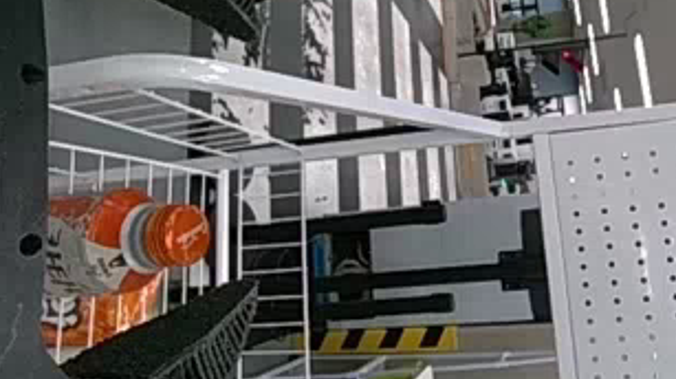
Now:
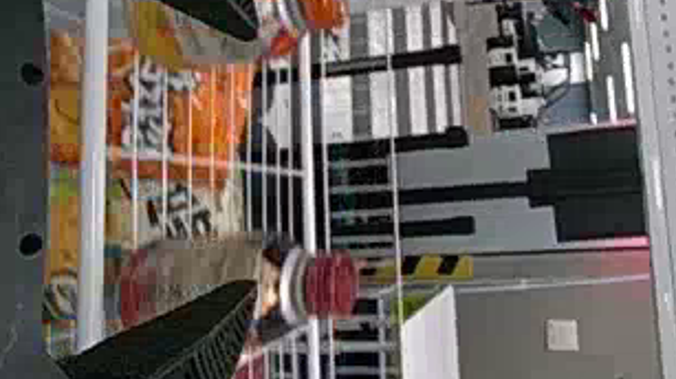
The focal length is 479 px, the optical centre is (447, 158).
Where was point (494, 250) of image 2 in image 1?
[477, 321]
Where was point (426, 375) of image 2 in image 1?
out of view
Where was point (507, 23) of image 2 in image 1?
[500, 71]
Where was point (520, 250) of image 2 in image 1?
[505, 319]
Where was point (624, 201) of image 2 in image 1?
hidden
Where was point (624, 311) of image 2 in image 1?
out of view
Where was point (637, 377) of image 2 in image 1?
out of view
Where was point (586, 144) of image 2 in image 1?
hidden
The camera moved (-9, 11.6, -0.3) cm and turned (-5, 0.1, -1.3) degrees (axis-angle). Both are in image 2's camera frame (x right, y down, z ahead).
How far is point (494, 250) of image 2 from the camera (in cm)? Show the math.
Match in image 1: (477, 321)
Lens distortion: small
Without the rotation = (477, 321) rotated by (5, -0.1, 1.3) degrees = (472, 276)
Disparity in y = 276 − 250 = 26 px
Pixels from centre = 276 − 158 = 118 px
Depth = (focal length × move down − pixels from centre × move ahead) / disparity = (479 × 11.6 − 118 × (-0.3)) / 26 = (5556.4 − (-35.4)) / 26 = 5591.8 / 26 = 215.1 cm
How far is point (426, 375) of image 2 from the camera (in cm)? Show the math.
Match in image 1: out of view, so can't triangulate
Estimated depth ≈ 128.3 cm
